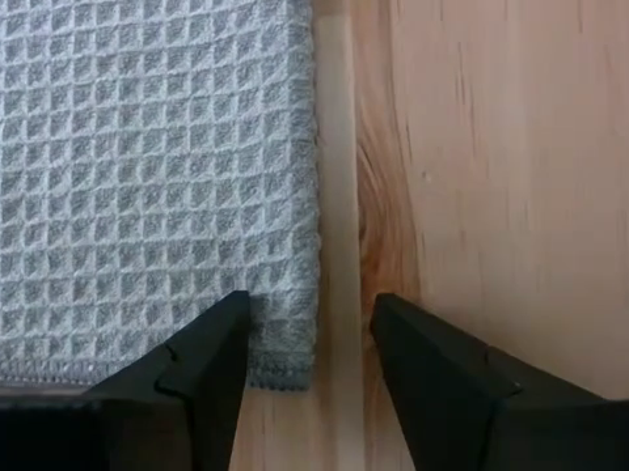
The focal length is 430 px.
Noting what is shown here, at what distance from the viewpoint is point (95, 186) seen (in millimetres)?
110

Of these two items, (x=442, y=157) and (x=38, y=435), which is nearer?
(x=38, y=435)

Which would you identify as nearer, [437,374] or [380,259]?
[437,374]

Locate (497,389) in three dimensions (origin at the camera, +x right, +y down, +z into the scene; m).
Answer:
(0.026, 0.022, 0.062)

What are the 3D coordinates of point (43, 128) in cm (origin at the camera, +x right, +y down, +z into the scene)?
(-7.5, -3.0, 11.2)

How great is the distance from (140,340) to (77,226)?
0.116ft

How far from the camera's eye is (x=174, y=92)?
11.2 cm

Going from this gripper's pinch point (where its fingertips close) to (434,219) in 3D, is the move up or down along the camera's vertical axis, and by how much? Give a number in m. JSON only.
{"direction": "up", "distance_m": 0.024}

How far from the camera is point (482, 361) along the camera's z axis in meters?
0.07

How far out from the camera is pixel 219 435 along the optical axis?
7.1 cm

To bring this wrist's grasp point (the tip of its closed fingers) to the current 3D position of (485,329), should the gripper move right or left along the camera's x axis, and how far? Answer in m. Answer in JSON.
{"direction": "right", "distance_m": 0.040}

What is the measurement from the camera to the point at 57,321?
0.11 metres

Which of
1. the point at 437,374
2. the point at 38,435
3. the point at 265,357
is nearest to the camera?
the point at 38,435

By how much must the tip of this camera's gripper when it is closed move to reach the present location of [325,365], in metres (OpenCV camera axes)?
(0.001, 0.013, -0.002)

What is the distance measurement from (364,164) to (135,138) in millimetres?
61

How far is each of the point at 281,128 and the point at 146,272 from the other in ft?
0.17

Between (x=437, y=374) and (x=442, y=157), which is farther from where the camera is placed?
(x=442, y=157)

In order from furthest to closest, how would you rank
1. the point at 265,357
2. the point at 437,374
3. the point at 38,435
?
the point at 265,357 > the point at 437,374 > the point at 38,435

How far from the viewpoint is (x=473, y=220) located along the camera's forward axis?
0.358 ft

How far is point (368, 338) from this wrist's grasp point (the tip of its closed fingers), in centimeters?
1.3

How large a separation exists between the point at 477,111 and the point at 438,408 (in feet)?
0.24

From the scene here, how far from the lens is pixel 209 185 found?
11.0cm

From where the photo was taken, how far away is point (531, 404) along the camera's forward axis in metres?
0.06

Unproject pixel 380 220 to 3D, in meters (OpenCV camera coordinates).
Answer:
(0.016, -0.004, 0.109)

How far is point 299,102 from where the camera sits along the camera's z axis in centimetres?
11.0

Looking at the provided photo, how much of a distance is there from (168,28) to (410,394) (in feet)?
0.36

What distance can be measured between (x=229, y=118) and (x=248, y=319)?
5.3 centimetres
